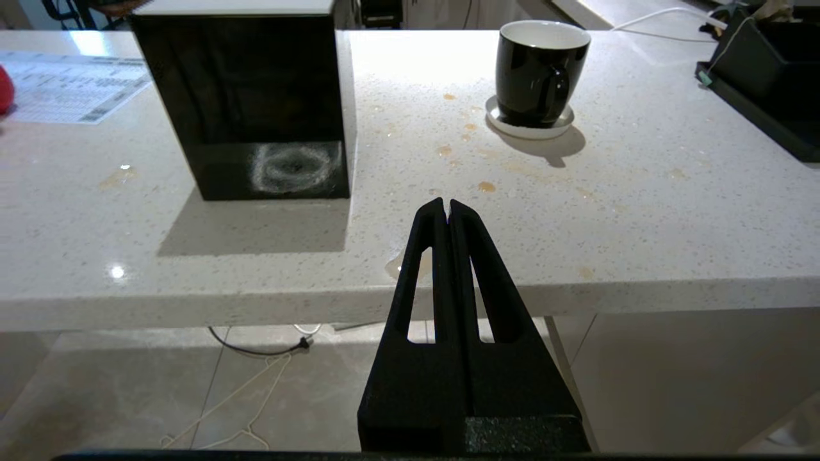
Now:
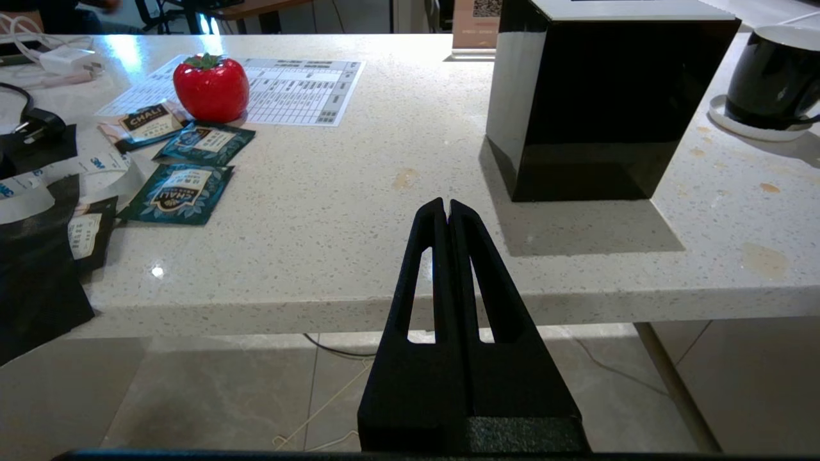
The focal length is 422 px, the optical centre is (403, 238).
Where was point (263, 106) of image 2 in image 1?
[38, 104]
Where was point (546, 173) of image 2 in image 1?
[220, 171]
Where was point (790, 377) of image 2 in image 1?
[645, 377]
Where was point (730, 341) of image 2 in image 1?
[606, 341]
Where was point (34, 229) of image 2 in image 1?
out of view
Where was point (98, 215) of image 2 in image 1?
out of view
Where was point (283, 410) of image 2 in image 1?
[177, 409]
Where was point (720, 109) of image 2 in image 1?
[495, 108]
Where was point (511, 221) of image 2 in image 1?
[189, 220]
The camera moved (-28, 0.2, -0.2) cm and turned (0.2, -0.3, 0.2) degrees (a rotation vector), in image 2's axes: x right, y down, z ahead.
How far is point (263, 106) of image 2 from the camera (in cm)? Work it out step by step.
Match in image 1: (38, 104)
Lens distortion: small
With the camera's turn undone = (38, 104) rotated by (-0.2, 0.3, -0.2) degrees = (42, 107)
Disparity in x = 42 - 263 = -221 px
Pixels from centre = 42 - 403 = -361 px
Depth = (focal length × move right - pixels from centre × move ahead) / disparity = (422 × (-28) - (-361) × (-0.2)) / (-221) = (-11816 - 72.2) / (-221) = -11888.2 / (-221) = 53.8 cm
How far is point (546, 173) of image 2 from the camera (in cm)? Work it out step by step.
Match in image 1: (220, 171)
Lens distortion: small
With the camera's turn undone = (220, 171) rotated by (-0.2, 0.3, -0.2) degrees = (222, 173)
Disparity in x = 222 - 546 = -324 px
Pixels from centre = 222 - 403 = -181 px
Depth = (focal length × move right - pixels from centre × move ahead) / disparity = (422 × (-28) - (-181) × (-0.2)) / (-324) = (-11816 - 36.2) / (-324) = -11852.2 / (-324) = 36.6 cm
